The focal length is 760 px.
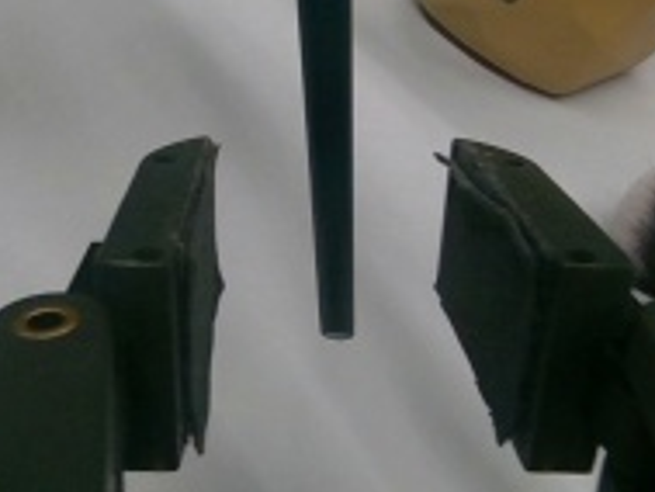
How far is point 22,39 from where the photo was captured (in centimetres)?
20.7

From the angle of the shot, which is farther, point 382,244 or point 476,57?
point 476,57

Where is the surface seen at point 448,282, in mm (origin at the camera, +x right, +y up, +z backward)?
(16, -5, -106)

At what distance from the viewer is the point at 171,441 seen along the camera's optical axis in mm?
79

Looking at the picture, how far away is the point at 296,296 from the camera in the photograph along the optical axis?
6.50 inches

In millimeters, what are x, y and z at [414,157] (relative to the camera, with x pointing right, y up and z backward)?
(23, 24, -205)

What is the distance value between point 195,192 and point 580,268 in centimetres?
4.4

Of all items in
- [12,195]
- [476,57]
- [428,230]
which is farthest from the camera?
[476,57]

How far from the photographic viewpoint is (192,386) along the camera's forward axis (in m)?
0.082

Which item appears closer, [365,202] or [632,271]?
[632,271]

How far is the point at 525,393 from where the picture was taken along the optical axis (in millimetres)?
82

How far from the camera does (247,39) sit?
229mm

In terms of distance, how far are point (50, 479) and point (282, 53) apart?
0.190 metres

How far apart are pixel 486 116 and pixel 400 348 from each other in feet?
0.307

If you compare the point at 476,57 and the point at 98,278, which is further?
the point at 476,57

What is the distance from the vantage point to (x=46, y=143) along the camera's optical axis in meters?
0.181

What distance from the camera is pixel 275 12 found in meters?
0.243

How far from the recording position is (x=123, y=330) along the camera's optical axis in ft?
0.245

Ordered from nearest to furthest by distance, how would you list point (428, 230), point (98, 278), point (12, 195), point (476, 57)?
point (98, 278), point (12, 195), point (428, 230), point (476, 57)

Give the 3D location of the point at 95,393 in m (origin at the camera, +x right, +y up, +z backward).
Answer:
(-0.019, -0.012, -0.062)

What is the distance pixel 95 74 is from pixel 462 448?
0.136 metres

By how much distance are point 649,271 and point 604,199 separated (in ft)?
0.117

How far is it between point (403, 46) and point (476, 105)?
33 mm
